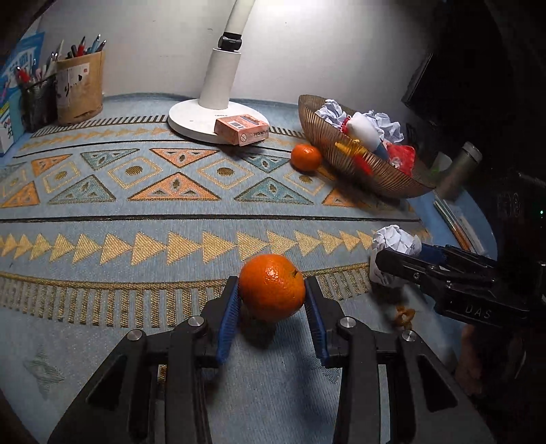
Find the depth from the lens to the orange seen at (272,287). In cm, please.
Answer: 9.9 centimeters.
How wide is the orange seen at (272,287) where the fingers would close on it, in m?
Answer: 0.033 meters.
